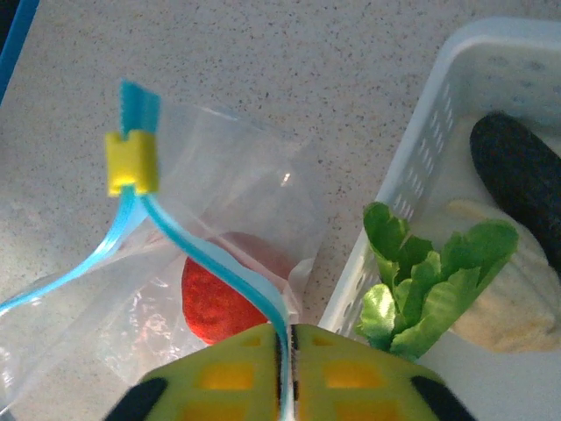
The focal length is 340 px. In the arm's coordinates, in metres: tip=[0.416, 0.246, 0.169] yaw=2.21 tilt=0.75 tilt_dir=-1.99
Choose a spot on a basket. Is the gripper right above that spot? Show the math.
Basket: pixel (500, 63)
Going straight down, the gripper lands at: (355, 313)
Error right in the picture ≈ 0.073 m
Error up in the picture ≈ 0.114 m
Picture right, in the arm's axes = (cos(yaw), sin(yaw)) = (cos(2.21), sin(2.21)) = (-0.597, 0.803)
Picture up, in the arm's axes = (-sin(yaw), cos(yaw)) = (-0.803, -0.597)
Move = error right * picture right + error up * picture up = 0.073 * (-0.597, 0.803) + 0.114 * (-0.803, -0.597) = (-0.135, -0.009) m
New position = tip + move = (0.416, 0.246) + (-0.135, -0.009) = (0.281, 0.237) m
Distance to move = sqrt((-0.135)^2 + (-0.009)^2) = 0.135 m
Lined up (within 0.02 m)? 0.135 >= 0.02, so no
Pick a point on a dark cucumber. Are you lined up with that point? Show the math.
Dark cucumber: pixel (519, 170)
Going straight down, the gripper lands at: (355, 313)
Error right in the picture ≈ 0.080 m
Error up in the picture ≈ 0.071 m
Picture right, in the arm's axes = (cos(yaw), sin(yaw)) = (cos(2.21), sin(2.21)) = (-0.597, 0.803)
Picture up, in the arm's axes = (-sin(yaw), cos(yaw)) = (-0.803, -0.597)
Move = error right * picture right + error up * picture up = 0.080 * (-0.597, 0.803) + 0.071 * (-0.803, -0.597) = (-0.105, 0.022) m
New position = tip + move = (0.416, 0.246) + (-0.105, 0.022) = (0.311, 0.268) m
Distance to move = sqrt((-0.105)^2 + 0.022^2) = 0.107 m
Lined up (within 0.02 m)? 0.107 >= 0.02, so no
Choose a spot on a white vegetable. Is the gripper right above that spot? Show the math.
White vegetable: pixel (514, 316)
Going straight down, the gripper lands at: (355, 313)
Error right in the picture ≈ 0.067 m
Error up in the picture ≈ 0.000 m
Picture right, in the arm's axes = (cos(yaw), sin(yaw)) = (cos(2.21), sin(2.21)) = (-0.597, 0.803)
Picture up, in the arm's axes = (-sin(yaw), cos(yaw)) = (-0.803, -0.597)
Move = error right * picture right + error up * picture up = 0.067 * (-0.597, 0.803) + 0.000 * (-0.803, -0.597) = (-0.040, 0.054) m
New position = tip + move = (0.416, 0.246) + (-0.040, 0.054) = (0.376, 0.300) m
Distance to move = sqrt((-0.040)^2 + 0.054^2) = 0.067 m
Lined up (within 0.02 m)? 0.067 >= 0.02, so no
